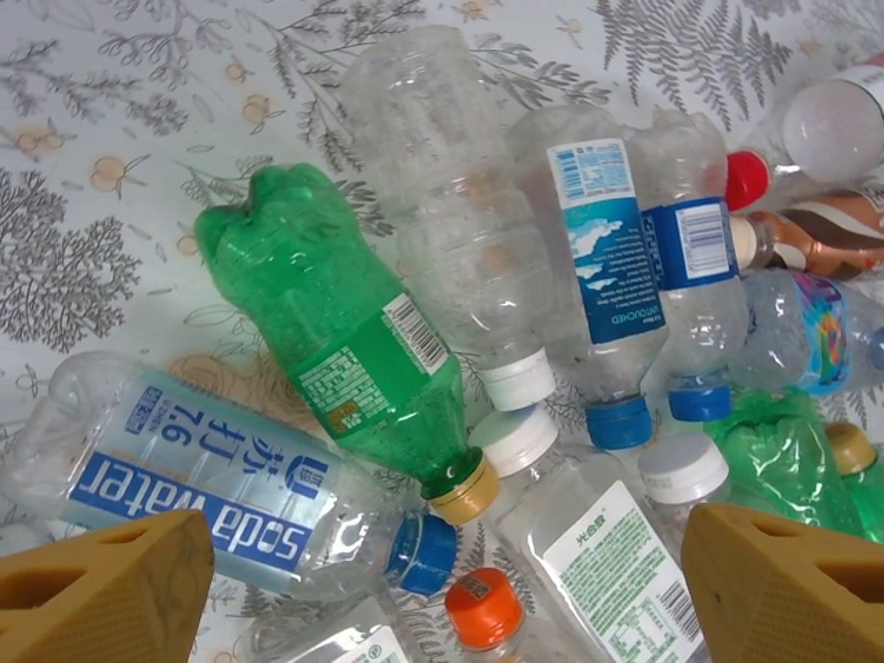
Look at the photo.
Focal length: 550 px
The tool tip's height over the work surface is 16.7cm.
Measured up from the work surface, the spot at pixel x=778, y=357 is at 4.6cm.
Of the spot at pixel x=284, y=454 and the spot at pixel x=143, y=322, the spot at pixel x=284, y=454 is higher.
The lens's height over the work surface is 25.6cm.
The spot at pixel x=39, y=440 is 5.5cm above the work surface.
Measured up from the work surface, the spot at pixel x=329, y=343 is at 5.7cm.
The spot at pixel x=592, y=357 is 4.7cm above the work surface.
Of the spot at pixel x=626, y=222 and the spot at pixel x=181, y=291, the spot at pixel x=181, y=291 is lower.
